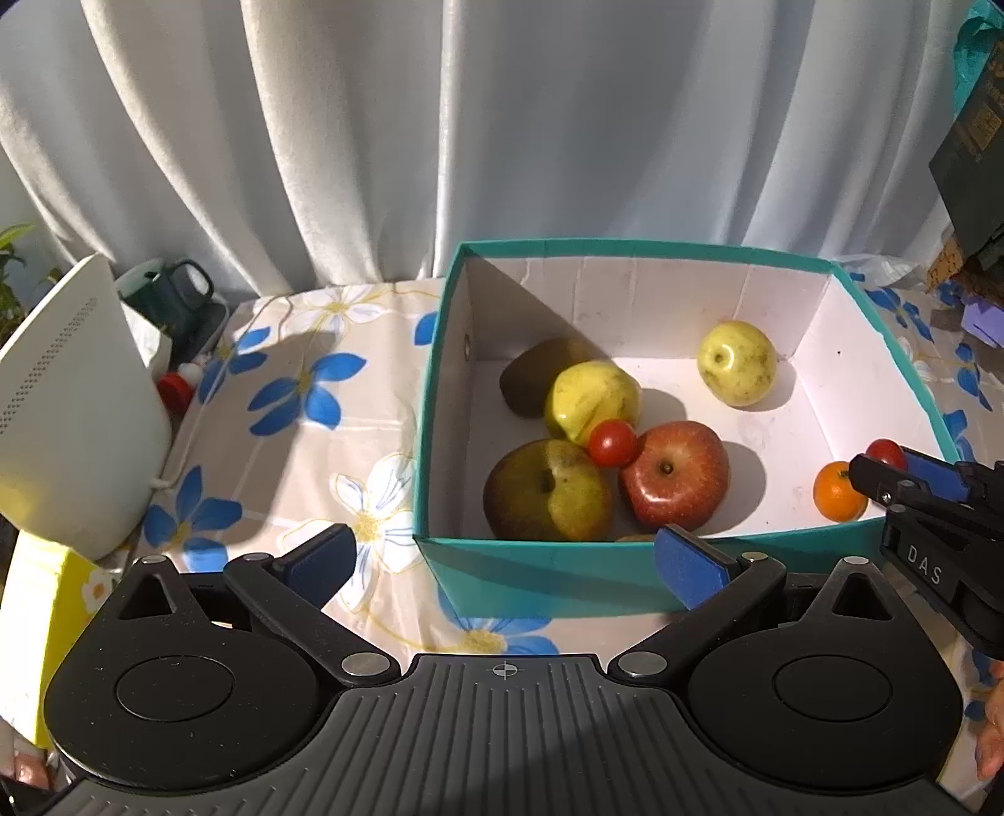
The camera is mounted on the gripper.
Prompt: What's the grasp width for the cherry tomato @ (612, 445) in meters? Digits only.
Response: 0.028

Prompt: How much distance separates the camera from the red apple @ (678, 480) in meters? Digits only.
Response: 0.240

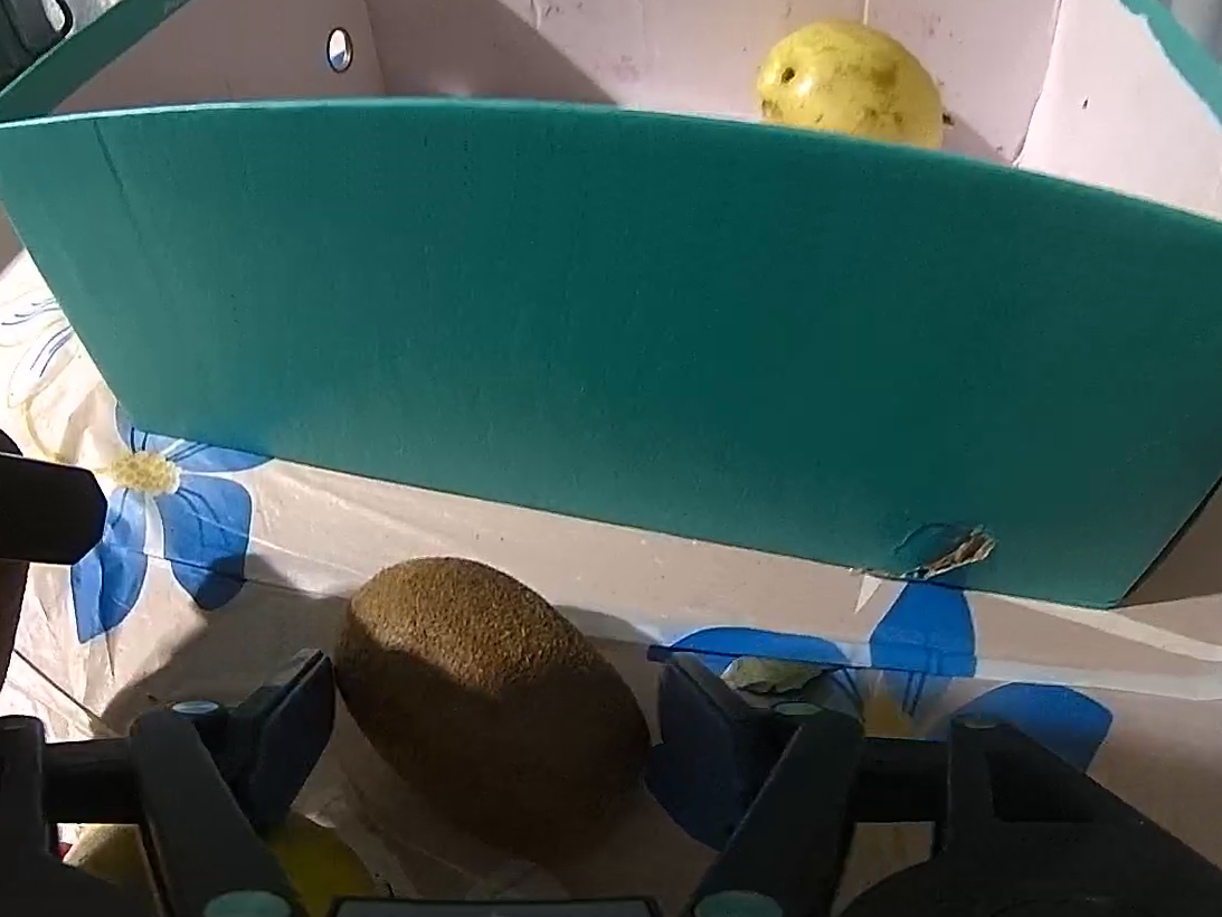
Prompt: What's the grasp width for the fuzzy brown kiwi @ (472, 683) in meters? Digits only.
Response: 0.037

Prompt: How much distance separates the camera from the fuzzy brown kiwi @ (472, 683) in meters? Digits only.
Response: 0.125

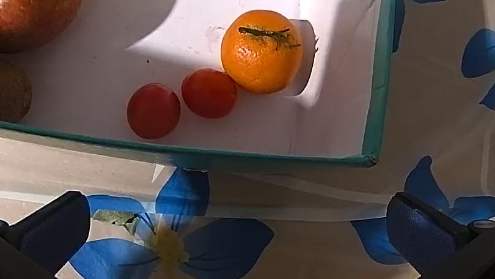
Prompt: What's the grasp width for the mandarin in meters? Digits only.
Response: 0.039

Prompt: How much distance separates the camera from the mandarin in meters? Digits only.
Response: 0.213

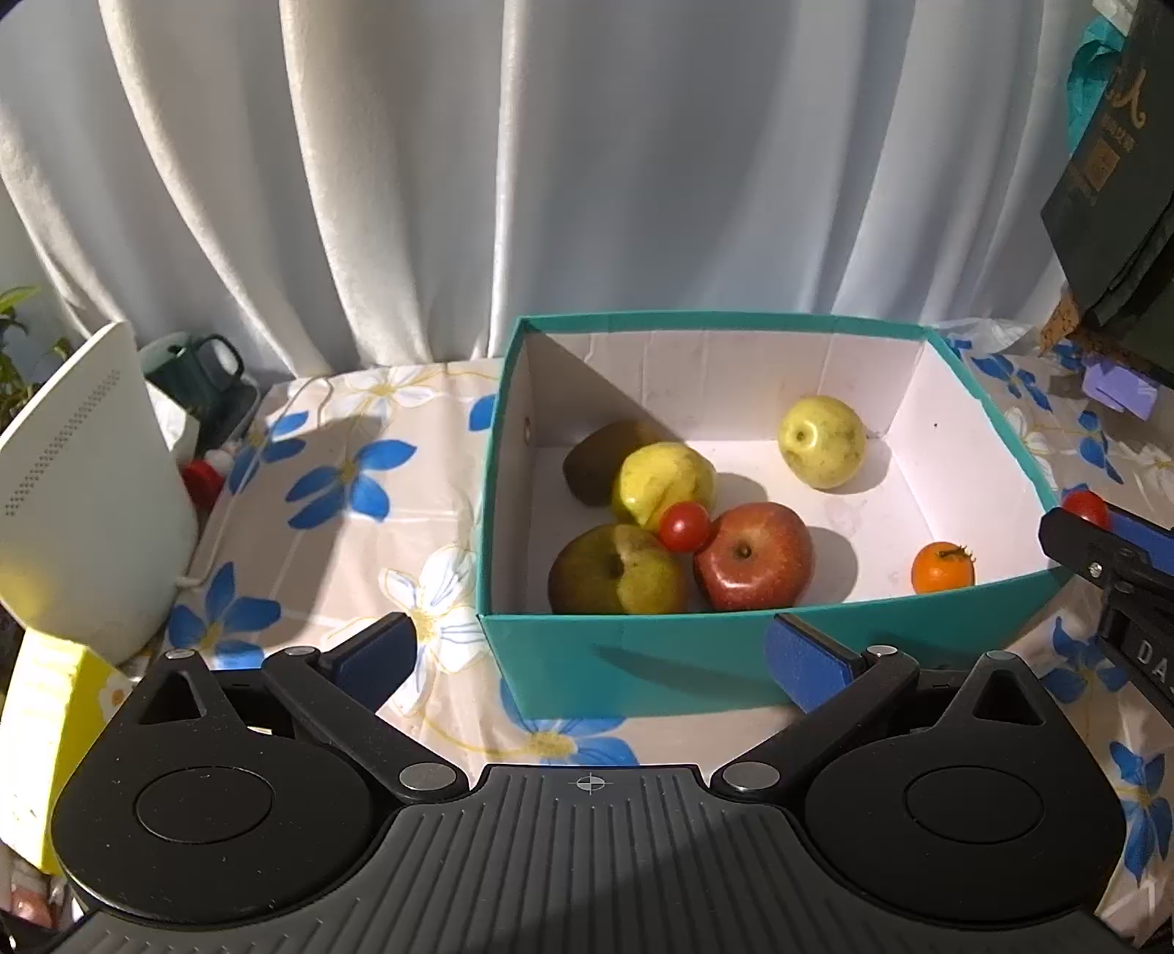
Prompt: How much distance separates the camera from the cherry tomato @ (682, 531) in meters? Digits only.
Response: 0.276

